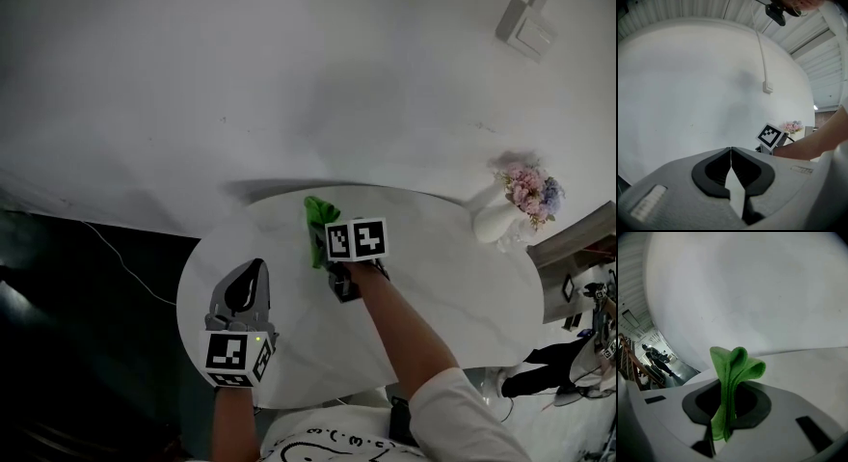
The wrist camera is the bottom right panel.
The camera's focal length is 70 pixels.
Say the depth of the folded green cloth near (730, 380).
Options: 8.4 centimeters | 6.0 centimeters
8.4 centimeters
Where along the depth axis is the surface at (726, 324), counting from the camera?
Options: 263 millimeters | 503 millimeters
263 millimeters
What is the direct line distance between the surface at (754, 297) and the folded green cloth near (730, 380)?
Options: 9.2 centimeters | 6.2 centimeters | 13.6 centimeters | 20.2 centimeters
20.2 centimeters
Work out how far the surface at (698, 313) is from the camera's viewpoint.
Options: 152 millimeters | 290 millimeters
290 millimeters
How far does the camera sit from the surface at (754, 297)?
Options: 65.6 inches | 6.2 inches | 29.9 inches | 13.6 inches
6.2 inches
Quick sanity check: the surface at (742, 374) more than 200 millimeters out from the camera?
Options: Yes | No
No
